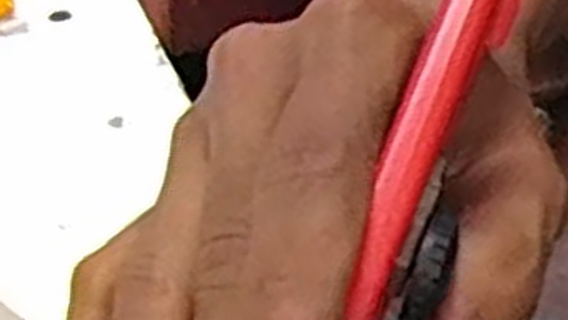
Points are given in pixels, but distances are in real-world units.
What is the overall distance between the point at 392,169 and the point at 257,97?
0.040 metres

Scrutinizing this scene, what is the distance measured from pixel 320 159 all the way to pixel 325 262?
0.019 m

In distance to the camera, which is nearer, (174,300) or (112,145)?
(174,300)

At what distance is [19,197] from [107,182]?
39 mm

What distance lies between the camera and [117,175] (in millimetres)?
502

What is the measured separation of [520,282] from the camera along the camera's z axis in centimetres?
21.4

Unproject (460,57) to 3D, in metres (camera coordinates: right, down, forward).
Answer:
(0.031, -0.018, 0.211)

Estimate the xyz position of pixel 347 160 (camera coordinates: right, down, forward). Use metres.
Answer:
(0.010, 0.000, 0.196)

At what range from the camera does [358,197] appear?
194mm

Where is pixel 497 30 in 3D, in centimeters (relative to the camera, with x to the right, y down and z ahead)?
(3.9, -2.3, 21.7)

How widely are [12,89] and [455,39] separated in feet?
0.875

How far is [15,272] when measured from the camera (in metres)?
0.509

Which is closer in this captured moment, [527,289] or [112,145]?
[527,289]

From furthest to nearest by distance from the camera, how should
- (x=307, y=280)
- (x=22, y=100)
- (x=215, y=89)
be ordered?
(x=22, y=100), (x=215, y=89), (x=307, y=280)

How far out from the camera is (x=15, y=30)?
428 millimetres

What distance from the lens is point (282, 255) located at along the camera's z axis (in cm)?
18.7

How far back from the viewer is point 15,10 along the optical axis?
428 mm

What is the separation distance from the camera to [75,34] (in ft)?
1.440

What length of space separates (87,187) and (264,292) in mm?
324

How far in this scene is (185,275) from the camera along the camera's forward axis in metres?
0.221

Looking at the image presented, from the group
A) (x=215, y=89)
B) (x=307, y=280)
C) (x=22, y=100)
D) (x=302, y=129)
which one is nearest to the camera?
(x=307, y=280)

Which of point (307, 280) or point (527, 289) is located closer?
point (307, 280)
